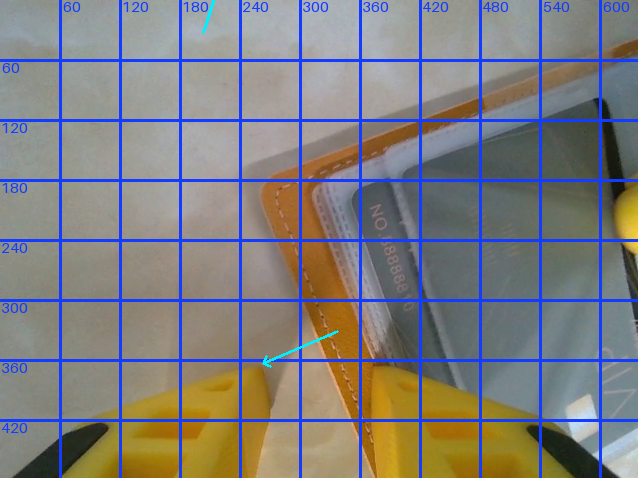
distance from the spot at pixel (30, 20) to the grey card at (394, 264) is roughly 9.4cm
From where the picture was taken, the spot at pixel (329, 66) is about 9.3cm away.
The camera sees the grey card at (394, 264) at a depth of 9.2cm.
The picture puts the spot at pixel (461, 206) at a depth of 9.5cm.
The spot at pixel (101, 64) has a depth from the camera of 8.4cm.
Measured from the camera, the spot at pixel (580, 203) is 10.2cm away.
